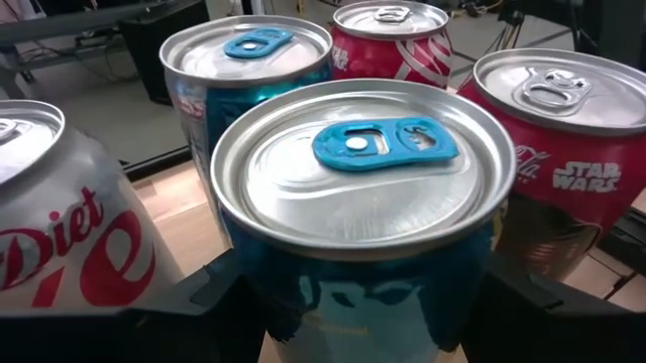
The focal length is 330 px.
(1) How far back from the lens is the blue canned beverage at pixel (358, 213)? Use centimetres. Leave out the unit.
Solution: 6.1
(2) Depth-wise, pixel (46, 206) or the red can at pixel (393, 39): which comes first?
Solution: pixel (46, 206)
(3) Which is further off, pixel (135, 301) or the silver Diet Coke can at pixel (56, 232)?
Solution: pixel (135, 301)
(4) Compute the depth of pixel (438, 318) in camera coordinates. Use centimetres. Leave out the unit.
Solution: 6.7
